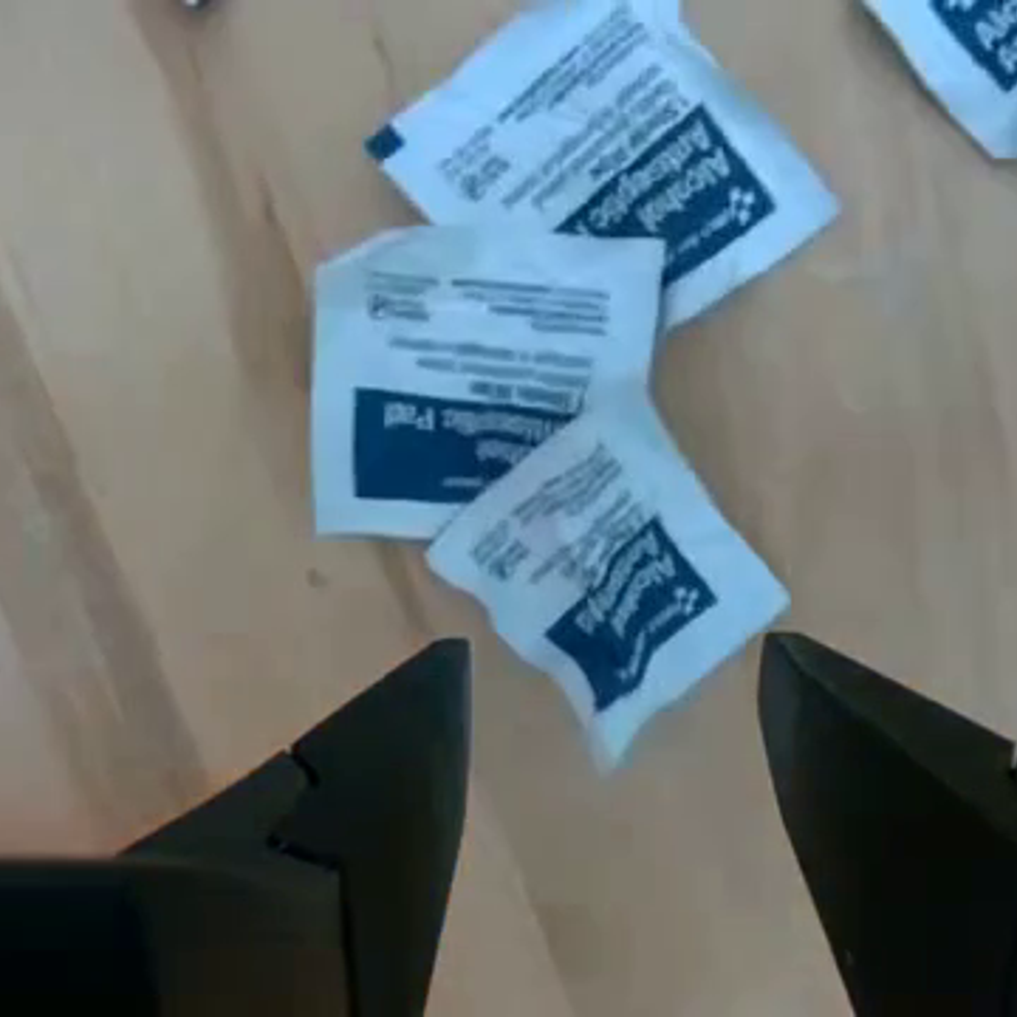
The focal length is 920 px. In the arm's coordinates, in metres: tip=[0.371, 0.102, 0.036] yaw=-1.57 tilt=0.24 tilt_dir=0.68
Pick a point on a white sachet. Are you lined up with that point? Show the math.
White sachet: at (622, 589)
Where the gripper would land: (624, 595)
Error right in the image ≈ 0.000 m
Error up in the image ≈ 0.001 m
Image right, in the arm's axes = (cos(yaw), sin(yaw)) = (cos(-1.57), sin(-1.57)) = (0.001, -1.000)
Image up, in the arm's axes = (-sin(yaw), cos(yaw)) = (1.000, 0.001)
Move = error right · image right + error up · image up = 0.000 · (0.001, -1.000) + 0.001 · (1.000, 0.001) = (0.001, 0.000) m
Goal = tip + move = (0.371, 0.102) + (0.001, 0.000) = (0.372, 0.102) m
Length of the move = √(0.001² + 0.000²) = 0.001 m
Lined up (within 0.02 m)? 0.001 < 0.02, so yes
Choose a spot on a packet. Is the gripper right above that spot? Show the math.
Packet: at (484, 323)
Where the gripper would land: (624, 595)
Error right in the image ≈ -0.021 m
Error up in the image ≈ 0.041 m
Image right, in the arm's axes = (cos(yaw), sin(yaw)) = (cos(-1.57), sin(-1.57)) = (0.001, -1.000)
Image up, in the arm's axes = (-sin(yaw), cos(yaw)) = (1.000, 0.001)
Move = error right · image right + error up · image up = -0.021 · (0.001, -1.000) + 0.041 · (1.000, 0.001) = (0.041, 0.021) m
Goal = tip + move = (0.371, 0.102) + (0.041, 0.021) = (0.412, 0.123) m
Length of the move = √(0.041² + 0.021²) = 0.046 m
Lined up (within 0.02 m)? 0.046 ≥ 0.02, so no
